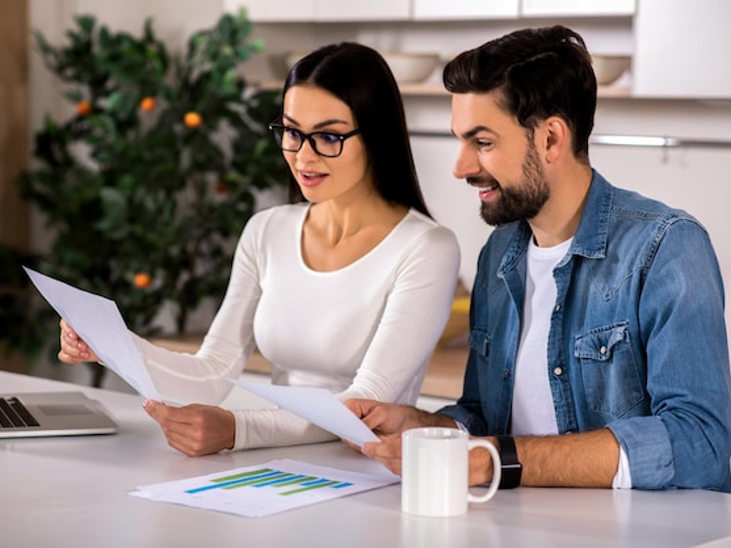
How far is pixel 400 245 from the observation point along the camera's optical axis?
2.43 meters

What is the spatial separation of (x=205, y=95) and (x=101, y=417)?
2.12m

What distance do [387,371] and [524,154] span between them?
441 millimetres

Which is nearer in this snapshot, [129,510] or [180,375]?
[129,510]

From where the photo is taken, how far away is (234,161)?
4.20 meters

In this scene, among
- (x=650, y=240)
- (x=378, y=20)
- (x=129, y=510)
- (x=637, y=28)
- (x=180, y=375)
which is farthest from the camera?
(x=378, y=20)

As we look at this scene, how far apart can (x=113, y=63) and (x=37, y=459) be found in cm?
243

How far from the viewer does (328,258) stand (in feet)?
8.28

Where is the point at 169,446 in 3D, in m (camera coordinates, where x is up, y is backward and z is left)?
(-0.26, -2.06, 0.30)

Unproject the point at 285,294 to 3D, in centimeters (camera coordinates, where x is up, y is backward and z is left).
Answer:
(-4, -251, 15)

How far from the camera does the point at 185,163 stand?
451 cm

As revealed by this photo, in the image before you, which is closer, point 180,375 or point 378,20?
point 180,375

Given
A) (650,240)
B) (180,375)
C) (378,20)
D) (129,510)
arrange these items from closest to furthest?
(129,510) → (650,240) → (180,375) → (378,20)

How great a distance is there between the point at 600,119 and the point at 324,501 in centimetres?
229

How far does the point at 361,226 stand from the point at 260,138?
1758 mm

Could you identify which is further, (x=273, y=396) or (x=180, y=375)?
(x=180, y=375)

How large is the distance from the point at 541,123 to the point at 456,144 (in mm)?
1993

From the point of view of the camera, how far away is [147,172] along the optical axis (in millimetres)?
4180

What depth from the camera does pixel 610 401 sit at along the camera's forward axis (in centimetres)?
203

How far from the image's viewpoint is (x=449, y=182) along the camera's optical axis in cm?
412

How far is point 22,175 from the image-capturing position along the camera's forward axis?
446cm

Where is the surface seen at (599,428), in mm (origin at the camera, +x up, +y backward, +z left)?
(-233, -2067, -353)

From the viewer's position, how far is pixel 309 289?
2.50m
